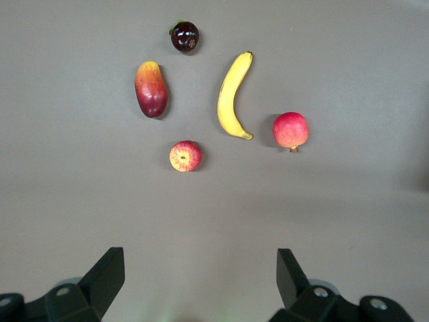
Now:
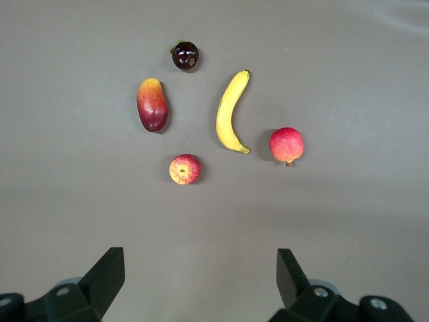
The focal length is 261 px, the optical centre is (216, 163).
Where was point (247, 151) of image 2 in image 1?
[250, 137]
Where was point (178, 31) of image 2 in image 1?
[177, 11]
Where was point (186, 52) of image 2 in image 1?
[185, 33]
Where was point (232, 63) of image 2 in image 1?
[234, 44]
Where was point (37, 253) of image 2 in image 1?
[38, 241]
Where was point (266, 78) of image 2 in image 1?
[269, 61]
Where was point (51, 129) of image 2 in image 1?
[48, 115]
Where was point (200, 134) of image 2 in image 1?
[201, 120]
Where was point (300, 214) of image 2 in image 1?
[304, 201]
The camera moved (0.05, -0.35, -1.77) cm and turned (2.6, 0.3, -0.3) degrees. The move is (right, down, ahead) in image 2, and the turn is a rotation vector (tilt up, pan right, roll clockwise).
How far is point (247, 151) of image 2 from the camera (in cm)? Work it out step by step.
Same point in image 1: (250, 137)
Lens distortion: small
Corrected for the turn = (250, 137) rotated by (-2.6, -0.3, 0.3) degrees = (249, 149)
Parallax in x = 249 - 247 = 2 px, too small to triangulate
Depth by eye ≈ 62.0 cm
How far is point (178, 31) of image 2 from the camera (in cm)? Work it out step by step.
Same point in image 1: (177, 11)
Lens distortion: small
Corrected for the turn = (177, 11) rotated by (-2.6, -0.3, 0.3) degrees = (177, 26)
Parallax in y = 26 - 31 = -5 px, too small to triangulate
Depth by eye ≈ 61.2 cm
